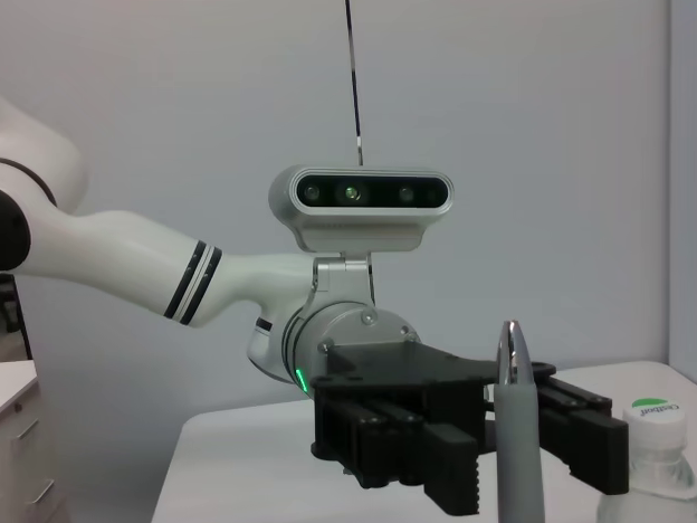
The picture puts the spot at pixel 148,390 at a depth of 80.0 centimeters.
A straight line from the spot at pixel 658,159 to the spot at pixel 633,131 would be 4.5 centimeters long.
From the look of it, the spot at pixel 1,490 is 117.1 centimeters from the camera.
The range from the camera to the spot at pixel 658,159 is 78.5 centimeters.
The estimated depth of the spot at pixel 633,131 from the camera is 77.7 centimeters.
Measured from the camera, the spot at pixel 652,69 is 76.2 centimeters away.
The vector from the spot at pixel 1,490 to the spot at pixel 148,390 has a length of 56.9 centimeters.
